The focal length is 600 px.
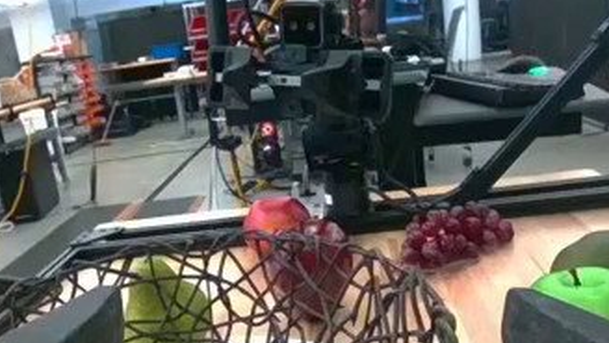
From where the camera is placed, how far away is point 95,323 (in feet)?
0.290

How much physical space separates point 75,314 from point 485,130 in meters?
0.702

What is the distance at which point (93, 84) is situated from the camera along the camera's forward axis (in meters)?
4.432

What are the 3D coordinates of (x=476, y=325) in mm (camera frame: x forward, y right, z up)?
(406, 114, -104)

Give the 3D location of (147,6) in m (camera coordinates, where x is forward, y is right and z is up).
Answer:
(4.529, -1.187, 1.240)

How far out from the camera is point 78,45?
174.56 inches

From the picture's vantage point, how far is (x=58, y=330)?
0.081 metres

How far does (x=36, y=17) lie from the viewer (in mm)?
4414

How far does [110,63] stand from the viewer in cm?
451.4

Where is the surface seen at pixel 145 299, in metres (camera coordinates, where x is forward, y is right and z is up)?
(0.444, -0.121, -0.097)

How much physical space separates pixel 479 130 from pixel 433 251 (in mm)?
270

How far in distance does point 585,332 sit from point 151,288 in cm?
39.7

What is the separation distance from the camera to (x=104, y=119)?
4.459m

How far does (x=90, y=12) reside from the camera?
4.478m

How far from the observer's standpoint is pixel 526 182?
63.8 cm
